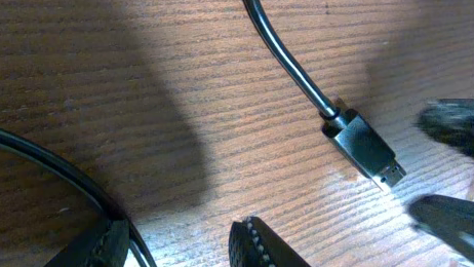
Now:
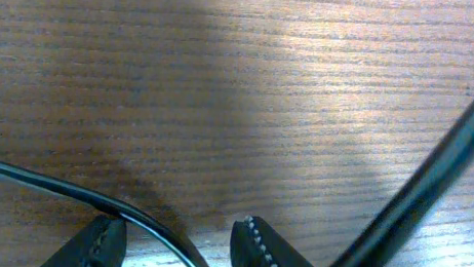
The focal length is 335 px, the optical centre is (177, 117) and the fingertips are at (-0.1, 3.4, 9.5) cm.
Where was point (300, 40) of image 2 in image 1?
out of view
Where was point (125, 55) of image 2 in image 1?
out of view
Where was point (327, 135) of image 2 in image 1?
[187, 70]
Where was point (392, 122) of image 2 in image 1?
[256, 49]
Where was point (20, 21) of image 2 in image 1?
out of view
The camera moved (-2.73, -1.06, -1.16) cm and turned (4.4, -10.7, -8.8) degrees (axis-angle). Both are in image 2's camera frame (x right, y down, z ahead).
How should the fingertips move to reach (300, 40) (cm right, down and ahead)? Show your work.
Match in image 1: out of view, so can't triangulate
Depth by eye ≈ 10.8 cm
Right of the camera = (x - centre x) × depth / focal length = (300 - 177) × 10.8 / 335 = 4.0 cm
Down from the camera = (y - centre y) × depth / focal length = (40 - 117) × 10.8 / 335 = -2.5 cm
Offset = (right, down, depth) - fingertips = (4.0, -2.5, 10.8) - (-0.1, 3.4, 9.5) = (4.1, -5.9, 1.3) cm
Between the fingers? no
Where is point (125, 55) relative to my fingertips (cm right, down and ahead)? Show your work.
Match in image 1: out of view, so can't triangulate
Depth by eye ≈ 9.5 cm
Right of the camera = (x - centre x) × depth / focal length = (125 - 177) × 9.5 / 335 = -1.5 cm
Down from the camera = (y - centre y) × depth / focal length = (55 - 117) × 9.5 / 335 = -1.8 cm
Offset = (right, down, depth) - fingertips = (-1.5, -1.8, 9.5) - (-0.1, 3.4, 9.5) = (-1.4, -5.2, 0.0) cm
Between the fingers? no
